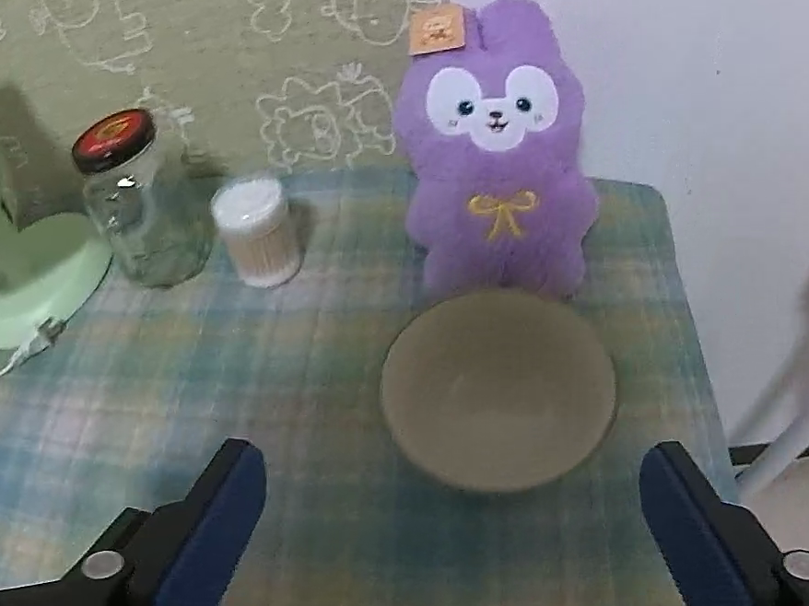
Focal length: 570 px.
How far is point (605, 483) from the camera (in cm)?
31.9
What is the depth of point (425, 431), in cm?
29.4
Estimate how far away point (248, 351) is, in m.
0.398
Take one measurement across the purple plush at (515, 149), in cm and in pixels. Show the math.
True span ≈ 12.2 cm
Edge pixels: (410, 162), (581, 141)
Apparent span = sqrt((581 - 410)^2 + (162 - 141)^2) = 172 px
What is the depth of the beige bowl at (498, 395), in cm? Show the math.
True span ≈ 12.4 cm
Edge pixels: (380, 391), (616, 391)
Apparent span = 616 - 380 = 236 px
Depth = focal length * true span / apparent span = 570 * 12.4 / 236 = 29.9 cm
